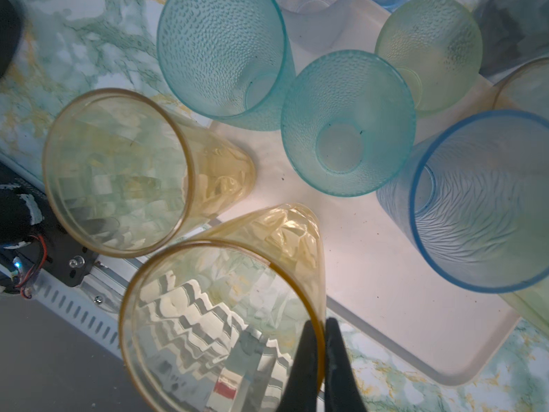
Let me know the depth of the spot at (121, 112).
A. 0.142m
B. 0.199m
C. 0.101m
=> A. 0.142m
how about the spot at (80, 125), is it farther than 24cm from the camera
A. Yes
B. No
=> B. No
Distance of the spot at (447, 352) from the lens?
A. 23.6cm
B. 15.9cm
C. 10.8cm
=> A. 23.6cm
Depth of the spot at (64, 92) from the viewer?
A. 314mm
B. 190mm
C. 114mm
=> A. 314mm
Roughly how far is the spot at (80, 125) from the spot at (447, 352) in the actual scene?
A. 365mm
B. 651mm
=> A. 365mm
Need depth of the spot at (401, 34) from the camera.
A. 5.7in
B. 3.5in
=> A. 5.7in
